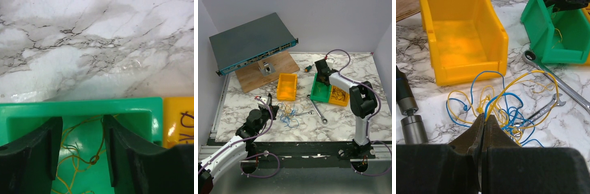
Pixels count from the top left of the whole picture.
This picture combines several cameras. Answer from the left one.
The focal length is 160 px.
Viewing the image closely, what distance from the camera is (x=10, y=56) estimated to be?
0.18 m

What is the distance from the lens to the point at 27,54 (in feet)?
0.60

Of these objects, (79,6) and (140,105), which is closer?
(140,105)

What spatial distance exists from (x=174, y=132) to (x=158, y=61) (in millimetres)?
102

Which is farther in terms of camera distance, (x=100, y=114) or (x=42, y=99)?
(x=42, y=99)

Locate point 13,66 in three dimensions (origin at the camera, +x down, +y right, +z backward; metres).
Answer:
(-0.036, -0.099, -0.182)

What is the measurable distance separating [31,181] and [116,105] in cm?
6.9

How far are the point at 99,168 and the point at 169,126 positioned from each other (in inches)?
4.51

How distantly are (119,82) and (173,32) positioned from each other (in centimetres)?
8.5

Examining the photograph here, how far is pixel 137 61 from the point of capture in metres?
0.19

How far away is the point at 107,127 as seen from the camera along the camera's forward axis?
12.5 cm

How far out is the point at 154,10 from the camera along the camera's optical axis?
185 mm

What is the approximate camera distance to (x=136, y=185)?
6.1 cm

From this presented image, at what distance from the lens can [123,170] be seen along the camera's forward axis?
0.07 metres

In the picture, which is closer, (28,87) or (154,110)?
(154,110)

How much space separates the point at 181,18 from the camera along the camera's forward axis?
0.615 feet

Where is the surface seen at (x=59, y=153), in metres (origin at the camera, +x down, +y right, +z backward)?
(0.069, -0.045, -0.192)

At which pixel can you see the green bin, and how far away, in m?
[79, 106], 0.111 m
